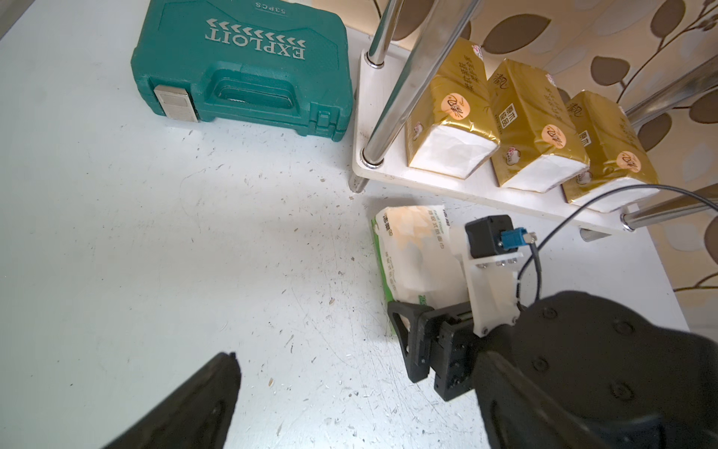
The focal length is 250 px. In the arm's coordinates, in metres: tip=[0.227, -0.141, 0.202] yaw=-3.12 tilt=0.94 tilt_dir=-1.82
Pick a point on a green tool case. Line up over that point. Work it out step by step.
Green tool case: pixel (240, 60)
Where the gripper would land: (294, 353)
Offset right in the picture ≈ -0.101 m
Offset up in the picture ≈ 0.297 m
Picture right, in the arm's axes = (cos(yaw), sin(yaw)) = (cos(-3.12), sin(-3.12)) = (-1.000, -0.022)
Picture up, in the arm's axes = (-sin(yaw), cos(yaw)) = (0.022, -1.000)
Move = offset right × picture right + offset up × picture up = -0.101 × (-1.000, -0.022) + 0.297 × (0.022, -1.000) = (0.108, -0.295) m
New position = tip + move = (0.227, -0.141) + (0.108, -0.295) = (0.335, -0.436) m
Distance to move = √(0.108² + (-0.295)²) = 0.314 m
Lined up already (within 0.02 m)? 0.314 ≥ 0.02, so no
